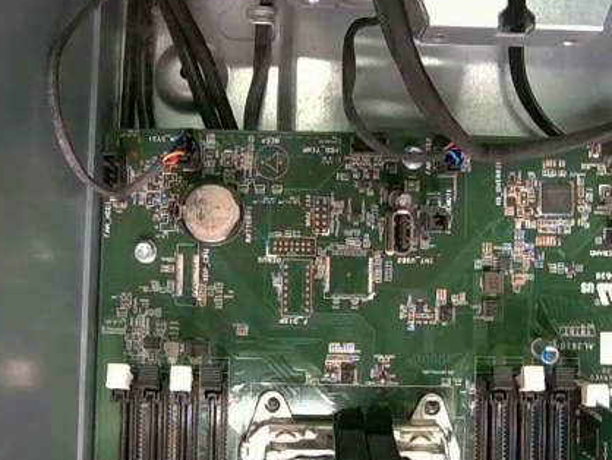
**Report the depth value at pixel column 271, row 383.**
I'd estimate 205mm.

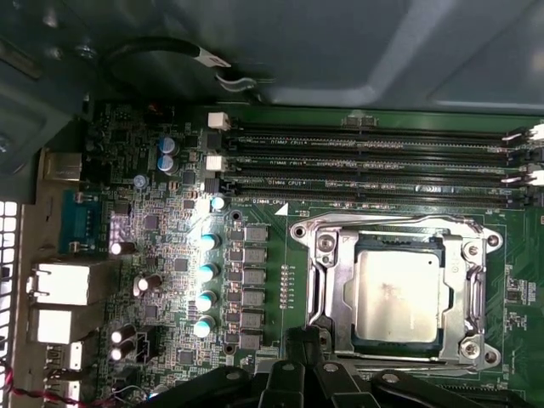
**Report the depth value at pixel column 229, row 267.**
I'd estimate 168mm.

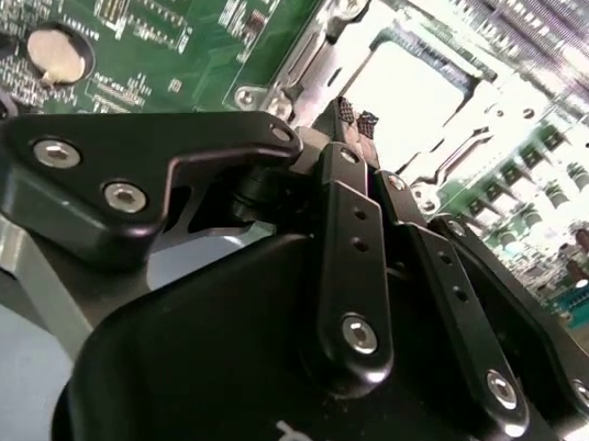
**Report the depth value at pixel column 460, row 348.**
I'd estimate 78mm.

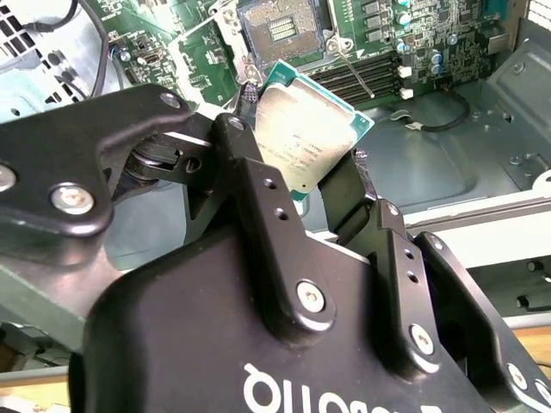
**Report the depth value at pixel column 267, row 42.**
I'd estimate 276mm.

